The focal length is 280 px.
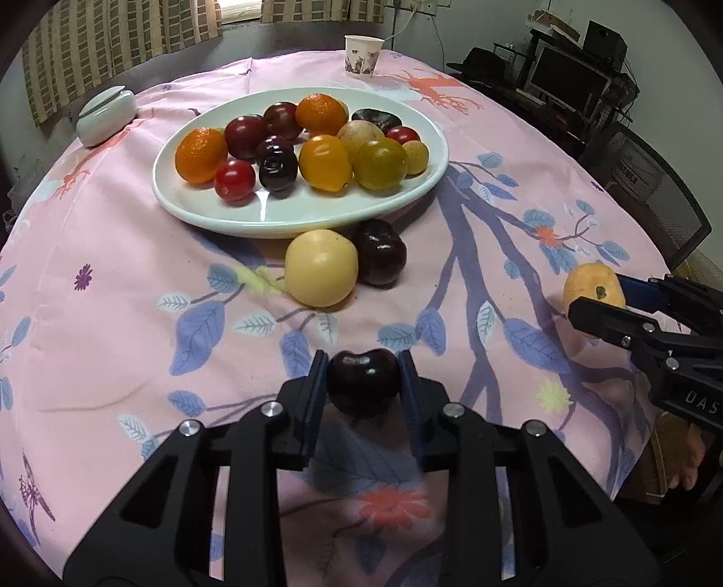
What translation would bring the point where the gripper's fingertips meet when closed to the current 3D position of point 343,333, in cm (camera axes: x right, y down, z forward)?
(-0.9, -1.1, 0.7)

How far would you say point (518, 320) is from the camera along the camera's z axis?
154 millimetres

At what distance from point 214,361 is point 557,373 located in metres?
0.196

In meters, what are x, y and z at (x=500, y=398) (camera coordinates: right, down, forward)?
(0.073, 0.059, 0.124)

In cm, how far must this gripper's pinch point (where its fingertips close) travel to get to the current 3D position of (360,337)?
1.2

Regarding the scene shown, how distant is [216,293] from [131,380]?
0.250 feet

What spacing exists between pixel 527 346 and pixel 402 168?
14.3 cm

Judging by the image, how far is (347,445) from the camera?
0.108 m

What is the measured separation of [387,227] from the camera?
15.0 centimetres

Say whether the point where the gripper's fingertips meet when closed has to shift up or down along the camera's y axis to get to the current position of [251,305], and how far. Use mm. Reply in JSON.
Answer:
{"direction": "up", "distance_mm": 25}

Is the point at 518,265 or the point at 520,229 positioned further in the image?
the point at 520,229

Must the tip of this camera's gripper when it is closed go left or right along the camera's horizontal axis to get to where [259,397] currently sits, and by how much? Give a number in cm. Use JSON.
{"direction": "left", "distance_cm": 4.7}

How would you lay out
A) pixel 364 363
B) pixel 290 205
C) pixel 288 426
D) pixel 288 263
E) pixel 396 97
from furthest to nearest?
pixel 396 97, pixel 290 205, pixel 288 263, pixel 364 363, pixel 288 426

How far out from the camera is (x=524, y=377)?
132 millimetres

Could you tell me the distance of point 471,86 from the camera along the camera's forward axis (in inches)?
37.62

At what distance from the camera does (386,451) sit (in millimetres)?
107

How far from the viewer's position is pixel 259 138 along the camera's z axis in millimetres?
197

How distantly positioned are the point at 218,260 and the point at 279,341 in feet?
0.210

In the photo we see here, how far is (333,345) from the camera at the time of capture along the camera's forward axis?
0.133m

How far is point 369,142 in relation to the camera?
17.7 centimetres

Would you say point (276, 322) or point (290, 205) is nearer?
point (276, 322)

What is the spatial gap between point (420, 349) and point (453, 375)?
0.022 meters

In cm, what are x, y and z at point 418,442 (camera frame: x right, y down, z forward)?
(1.7, 4.7, 7.3)

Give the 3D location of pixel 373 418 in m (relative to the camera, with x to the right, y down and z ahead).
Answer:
(0.005, 0.060, 0.115)

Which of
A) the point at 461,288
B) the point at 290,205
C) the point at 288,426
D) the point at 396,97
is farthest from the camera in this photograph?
the point at 396,97

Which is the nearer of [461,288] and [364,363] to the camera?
[364,363]

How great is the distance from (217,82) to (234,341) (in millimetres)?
554
